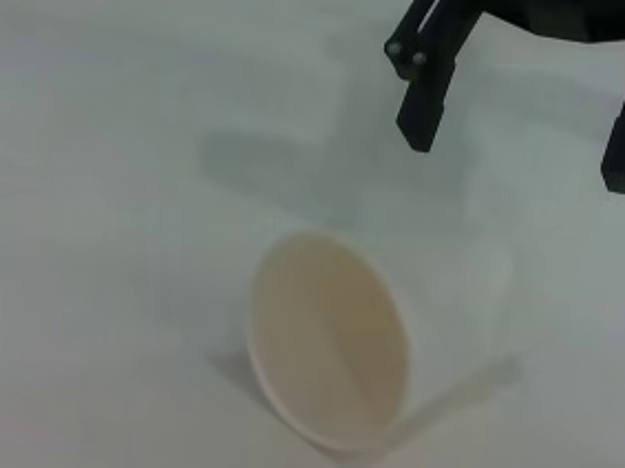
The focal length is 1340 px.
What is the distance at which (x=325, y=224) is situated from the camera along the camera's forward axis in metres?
0.565

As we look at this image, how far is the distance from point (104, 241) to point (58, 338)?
0.219 feet

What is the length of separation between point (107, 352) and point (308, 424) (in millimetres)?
75

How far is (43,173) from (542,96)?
286 mm

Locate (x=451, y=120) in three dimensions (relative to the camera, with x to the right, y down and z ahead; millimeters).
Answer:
(70, -57, 673)

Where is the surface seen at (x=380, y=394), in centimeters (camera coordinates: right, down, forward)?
(2.4, 5.6, 46.9)

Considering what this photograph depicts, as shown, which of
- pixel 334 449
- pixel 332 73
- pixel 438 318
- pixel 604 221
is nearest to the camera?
pixel 334 449

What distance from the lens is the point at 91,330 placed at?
1.563ft

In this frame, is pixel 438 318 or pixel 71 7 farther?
pixel 71 7

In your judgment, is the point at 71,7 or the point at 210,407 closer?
the point at 210,407

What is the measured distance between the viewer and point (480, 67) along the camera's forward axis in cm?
73.7

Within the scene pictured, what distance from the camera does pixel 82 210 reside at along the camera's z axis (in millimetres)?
544

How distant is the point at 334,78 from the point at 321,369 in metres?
0.256

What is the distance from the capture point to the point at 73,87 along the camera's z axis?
637 millimetres

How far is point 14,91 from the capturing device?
62.5 centimetres

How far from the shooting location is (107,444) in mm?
427

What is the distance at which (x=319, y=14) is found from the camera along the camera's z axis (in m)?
0.768

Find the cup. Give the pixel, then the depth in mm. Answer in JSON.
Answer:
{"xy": [334, 343], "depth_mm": 468}
